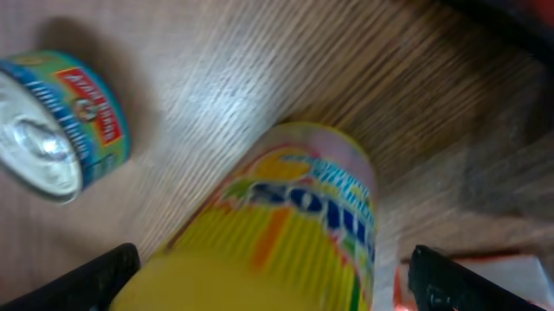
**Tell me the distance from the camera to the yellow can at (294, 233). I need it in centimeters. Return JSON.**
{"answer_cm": 6}

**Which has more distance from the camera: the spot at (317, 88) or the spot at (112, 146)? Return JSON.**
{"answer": "spot at (112, 146)"}

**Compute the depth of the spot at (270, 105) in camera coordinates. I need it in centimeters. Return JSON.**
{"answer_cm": 12}

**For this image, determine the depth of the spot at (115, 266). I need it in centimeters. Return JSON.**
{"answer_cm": 8}

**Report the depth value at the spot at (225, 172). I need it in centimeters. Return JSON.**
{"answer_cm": 14}

